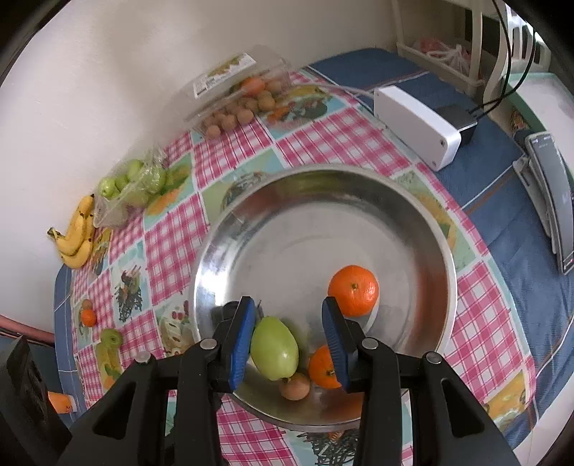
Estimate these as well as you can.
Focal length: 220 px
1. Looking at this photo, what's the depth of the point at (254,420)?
The depth is 16.5 centimetres.
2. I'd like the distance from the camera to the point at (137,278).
Around 28.0 centimetres.
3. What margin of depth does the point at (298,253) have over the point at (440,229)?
Looks like 6.9 centimetres.
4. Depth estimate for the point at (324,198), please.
I'd estimate 21.0 centimetres.
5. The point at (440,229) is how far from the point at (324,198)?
Somewhere around 11.2 centimetres.
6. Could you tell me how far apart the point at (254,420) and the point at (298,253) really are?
17.6 centimetres
